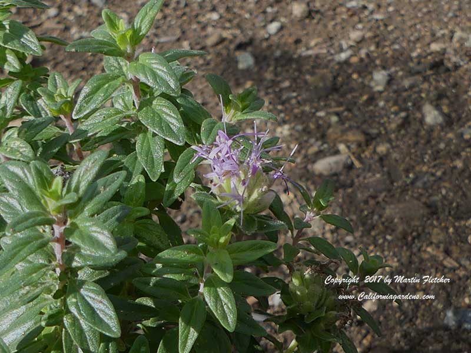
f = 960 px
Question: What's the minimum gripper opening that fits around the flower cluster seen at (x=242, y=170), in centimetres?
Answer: Roughly 3.2 cm.

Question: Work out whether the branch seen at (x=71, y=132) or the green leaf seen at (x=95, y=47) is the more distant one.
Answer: The branch.

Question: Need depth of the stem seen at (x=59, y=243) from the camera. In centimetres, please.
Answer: Roughly 31.3 cm.

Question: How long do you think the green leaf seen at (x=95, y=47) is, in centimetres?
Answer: Roughly 2.1 cm.

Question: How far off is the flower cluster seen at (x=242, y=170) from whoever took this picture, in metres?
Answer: Roughly 0.343 m.

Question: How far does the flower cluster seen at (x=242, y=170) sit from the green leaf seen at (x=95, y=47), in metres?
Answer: Roughly 0.068 m.

